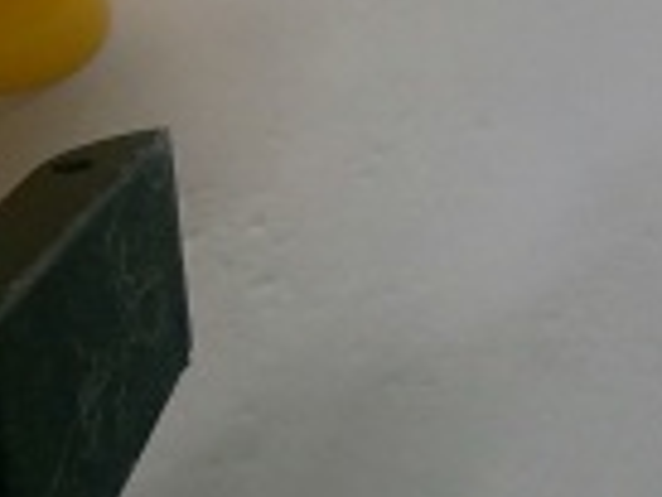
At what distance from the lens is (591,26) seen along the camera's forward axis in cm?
16.9

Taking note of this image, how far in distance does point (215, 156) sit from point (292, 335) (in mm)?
30

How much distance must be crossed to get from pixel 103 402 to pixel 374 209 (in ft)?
0.224

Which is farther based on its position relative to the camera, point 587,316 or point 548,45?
point 548,45

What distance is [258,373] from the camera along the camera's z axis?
141mm

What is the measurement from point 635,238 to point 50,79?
8.9cm

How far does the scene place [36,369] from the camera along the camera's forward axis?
81mm

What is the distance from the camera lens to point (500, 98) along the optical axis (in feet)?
0.533

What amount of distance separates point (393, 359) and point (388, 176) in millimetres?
29

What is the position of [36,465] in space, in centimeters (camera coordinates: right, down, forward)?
(-2.1, 1.6, 8.1)

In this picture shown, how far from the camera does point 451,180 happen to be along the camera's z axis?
155 millimetres

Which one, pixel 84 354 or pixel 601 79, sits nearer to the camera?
pixel 84 354

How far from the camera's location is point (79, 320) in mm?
88

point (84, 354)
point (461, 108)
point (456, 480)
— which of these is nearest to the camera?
point (84, 354)

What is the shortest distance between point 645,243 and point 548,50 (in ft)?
0.121

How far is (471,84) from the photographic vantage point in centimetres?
16.3

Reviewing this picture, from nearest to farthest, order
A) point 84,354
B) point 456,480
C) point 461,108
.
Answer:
point 84,354, point 456,480, point 461,108

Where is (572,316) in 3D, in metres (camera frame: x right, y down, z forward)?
(0.034, 0.010, 0.146)

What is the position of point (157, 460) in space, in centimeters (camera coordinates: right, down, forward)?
(-2.1, 2.6, 13.6)

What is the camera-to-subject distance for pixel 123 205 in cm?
9.7

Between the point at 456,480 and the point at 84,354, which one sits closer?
the point at 84,354

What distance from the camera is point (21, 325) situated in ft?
0.259

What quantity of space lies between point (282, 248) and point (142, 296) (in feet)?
0.165
